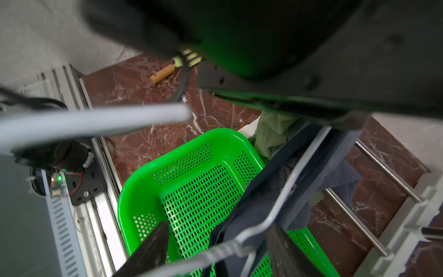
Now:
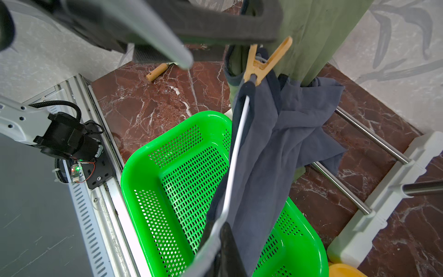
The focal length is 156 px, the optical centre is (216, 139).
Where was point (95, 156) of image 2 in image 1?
[84, 165]
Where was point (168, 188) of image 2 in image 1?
[169, 211]
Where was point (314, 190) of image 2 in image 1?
[327, 223]
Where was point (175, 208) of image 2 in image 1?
[177, 235]
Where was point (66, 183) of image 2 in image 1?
[42, 195]
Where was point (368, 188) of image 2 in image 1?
[381, 224]
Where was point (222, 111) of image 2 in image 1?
[233, 127]
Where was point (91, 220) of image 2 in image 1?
[72, 245]
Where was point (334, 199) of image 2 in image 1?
[347, 234]
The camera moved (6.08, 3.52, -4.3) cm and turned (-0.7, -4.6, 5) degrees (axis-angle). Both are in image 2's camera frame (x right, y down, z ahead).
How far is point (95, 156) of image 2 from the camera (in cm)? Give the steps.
Same point in image 1: (84, 165)
Lens distortion: small
Corrected for the turn = (84, 165) rotated by (0.7, 4.6, -5) degrees = (107, 172)
Disparity in y = 172 - 156 = 16 px
Pixels from centre = 172 - 139 = 33 px
Depth = (focal length · move down - pixels from centre · move ahead) / disparity = (156 · 3.52 - 33 · (-4.3)) / 16 = (549.12 - (-141.9)) / 16 = 691.02 / 16 = 43.2 cm
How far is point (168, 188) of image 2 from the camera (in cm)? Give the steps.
Same point in image 1: (169, 211)
Lens distortion: small, but non-square pixels can throw off triangulation
Depth ≈ 39.8 cm
